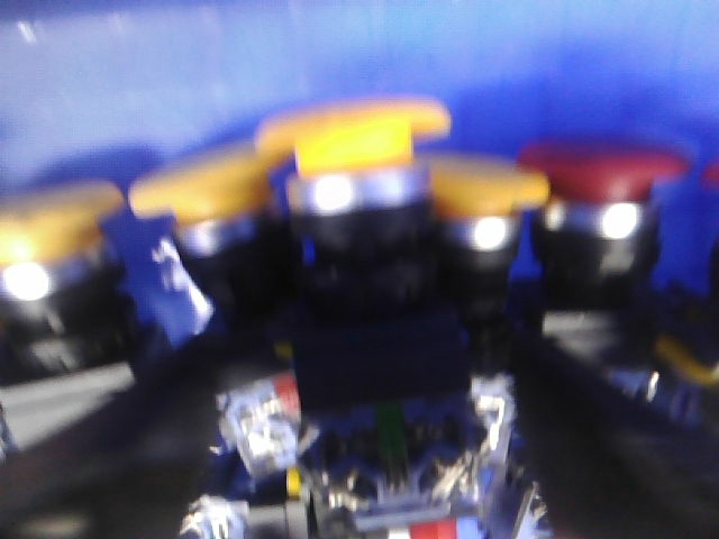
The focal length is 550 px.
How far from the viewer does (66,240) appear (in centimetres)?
12.5

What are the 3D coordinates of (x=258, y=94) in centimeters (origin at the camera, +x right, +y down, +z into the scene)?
(-2.7, -4.0, 14.8)

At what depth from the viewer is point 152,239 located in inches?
6.20

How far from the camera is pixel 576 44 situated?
0.15 m

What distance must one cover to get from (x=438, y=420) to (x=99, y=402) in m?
0.06

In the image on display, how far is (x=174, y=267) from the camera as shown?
160 millimetres

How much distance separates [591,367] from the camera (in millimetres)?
91

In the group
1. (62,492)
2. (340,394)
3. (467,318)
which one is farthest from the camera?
(467,318)

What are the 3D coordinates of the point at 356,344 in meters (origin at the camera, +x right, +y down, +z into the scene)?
(-0.001, 0.019, 0.105)

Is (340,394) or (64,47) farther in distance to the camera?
(64,47)

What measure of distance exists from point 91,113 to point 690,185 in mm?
166

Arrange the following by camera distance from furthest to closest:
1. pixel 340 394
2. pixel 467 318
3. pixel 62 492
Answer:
1. pixel 467 318
2. pixel 340 394
3. pixel 62 492

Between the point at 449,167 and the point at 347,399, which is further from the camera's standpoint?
the point at 449,167

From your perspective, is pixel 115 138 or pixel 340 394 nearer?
pixel 340 394

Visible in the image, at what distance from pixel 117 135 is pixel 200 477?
9.5 cm

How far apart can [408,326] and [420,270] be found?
0.037 ft

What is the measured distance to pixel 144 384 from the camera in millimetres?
90

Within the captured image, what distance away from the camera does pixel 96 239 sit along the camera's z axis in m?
0.13

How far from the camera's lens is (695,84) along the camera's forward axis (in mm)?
152

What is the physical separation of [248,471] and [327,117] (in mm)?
92

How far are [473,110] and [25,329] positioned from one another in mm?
125

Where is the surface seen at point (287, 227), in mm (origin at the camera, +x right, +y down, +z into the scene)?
(-18, -4, 132)

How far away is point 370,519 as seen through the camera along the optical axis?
109 mm
